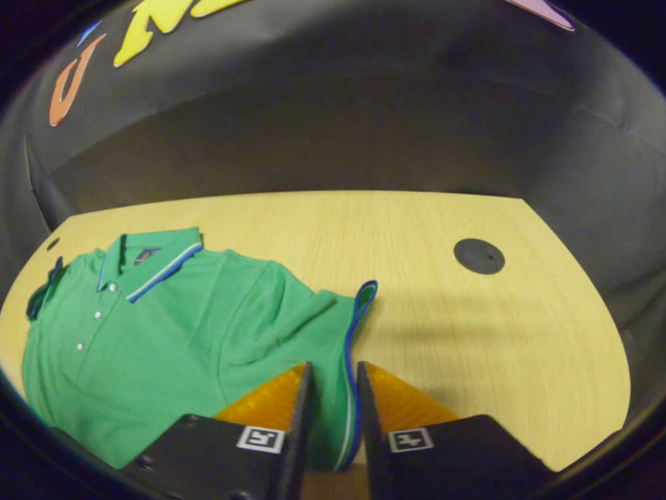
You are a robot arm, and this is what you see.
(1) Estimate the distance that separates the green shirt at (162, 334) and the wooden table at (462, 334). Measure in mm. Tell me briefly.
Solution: Best guess: 228 mm.
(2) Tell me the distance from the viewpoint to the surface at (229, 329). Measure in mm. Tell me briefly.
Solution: Somewhere near 170 mm.
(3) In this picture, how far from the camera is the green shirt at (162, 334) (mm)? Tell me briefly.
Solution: Its depth is about 156 mm.
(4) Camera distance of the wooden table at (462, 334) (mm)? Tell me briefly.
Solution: 150 mm from the camera.
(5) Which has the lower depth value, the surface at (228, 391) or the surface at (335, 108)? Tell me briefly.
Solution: The surface at (228, 391).
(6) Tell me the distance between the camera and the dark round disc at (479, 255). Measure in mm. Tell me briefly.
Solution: That's 213 mm.
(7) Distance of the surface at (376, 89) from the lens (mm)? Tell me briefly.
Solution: 207 mm or so.
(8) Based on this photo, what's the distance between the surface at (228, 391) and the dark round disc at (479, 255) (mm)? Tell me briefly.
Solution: ~248 mm
